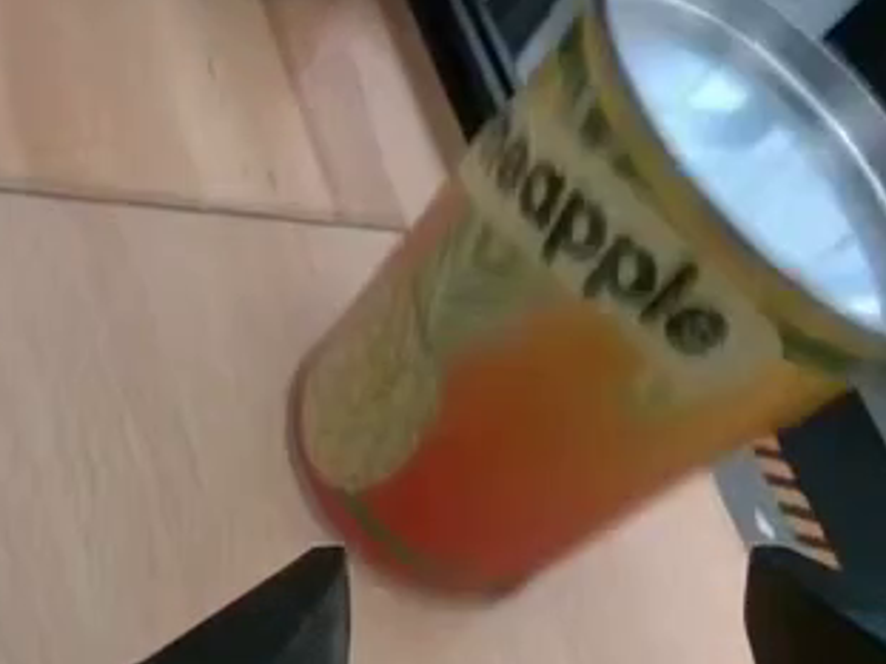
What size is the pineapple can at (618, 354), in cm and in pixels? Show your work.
Actual size ≈ 11.4 cm
Edges: (439, 592), (840, 63)
Size in the image = √((840 - 439)² + (592 - 63)²) = 664 px
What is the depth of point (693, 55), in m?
0.123
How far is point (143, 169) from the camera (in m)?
0.251
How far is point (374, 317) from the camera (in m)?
0.159
